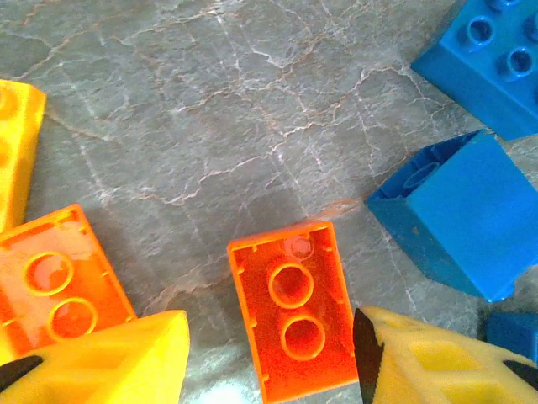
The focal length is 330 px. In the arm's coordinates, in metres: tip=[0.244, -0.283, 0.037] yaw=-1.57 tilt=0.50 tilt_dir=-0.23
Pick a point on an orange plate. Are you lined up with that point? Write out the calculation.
Orange plate: at (322, 359)
Going straight down, the gripper lands at: (262, 307)
Gap right in the picture: about 0.019 m
Gap up in the picture: about -0.017 m
Picture right, in the arm's axes = (cos(yaw), sin(yaw)) = (cos(-1.57), sin(-1.57)) = (0.001, -1.000)
Picture up, in the arm's axes = (-sin(yaw), cos(yaw)) = (1.000, 0.001)
Move = gap right * picture right + gap up * picture up = 0.019 * (0.001, -1.000) + (-0.017) * (1.000, 0.001) = (-0.017, -0.019) m
New position = tip + move = (0.244, -0.283) + (-0.017, -0.019) = (0.227, -0.302) m
Length of the move = sqrt((-0.017)^2 + (-0.019)^2) = 0.025 m
Lined up (within 0.02 m)? 0.025 >= 0.02, so no
